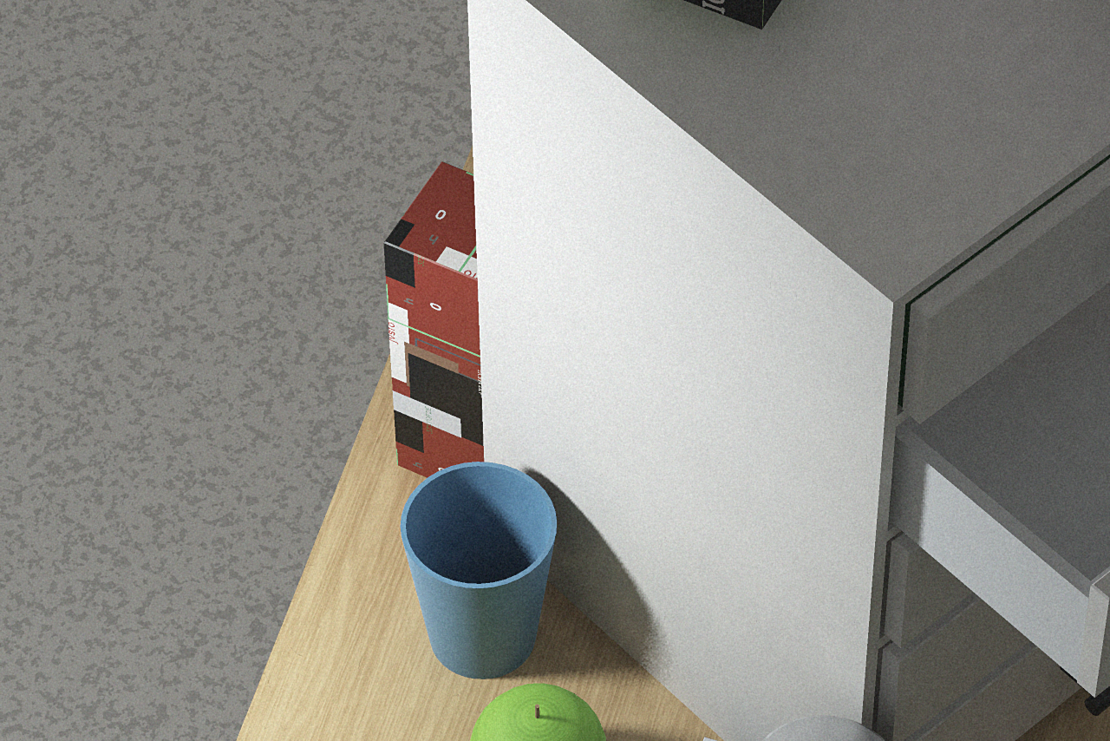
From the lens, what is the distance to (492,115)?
2.363 m

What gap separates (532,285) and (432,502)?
18.0 centimetres

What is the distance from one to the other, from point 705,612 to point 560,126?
322 millimetres

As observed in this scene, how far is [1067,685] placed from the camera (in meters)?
2.561

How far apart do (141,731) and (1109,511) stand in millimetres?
1449

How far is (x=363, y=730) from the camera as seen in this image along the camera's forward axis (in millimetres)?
2577

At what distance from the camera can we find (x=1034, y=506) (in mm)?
2303

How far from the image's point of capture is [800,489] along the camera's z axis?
2326 millimetres

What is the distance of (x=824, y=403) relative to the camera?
2255 millimetres

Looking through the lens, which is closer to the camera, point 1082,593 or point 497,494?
point 1082,593

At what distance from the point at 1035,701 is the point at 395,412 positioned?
0.403 m

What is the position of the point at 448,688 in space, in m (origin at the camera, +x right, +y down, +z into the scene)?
(-0.059, 0.178, 2.594)

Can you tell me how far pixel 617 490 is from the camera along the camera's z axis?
2498mm

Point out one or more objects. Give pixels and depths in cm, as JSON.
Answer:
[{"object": "cup", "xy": [479, 564], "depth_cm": 261.3}]

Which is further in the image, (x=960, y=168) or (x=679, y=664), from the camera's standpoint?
(x=679, y=664)

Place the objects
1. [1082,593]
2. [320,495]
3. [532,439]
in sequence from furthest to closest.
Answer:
[320,495], [532,439], [1082,593]

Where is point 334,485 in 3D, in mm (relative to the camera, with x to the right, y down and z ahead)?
(-179, 93, 3750)

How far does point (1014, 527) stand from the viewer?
7.265 ft
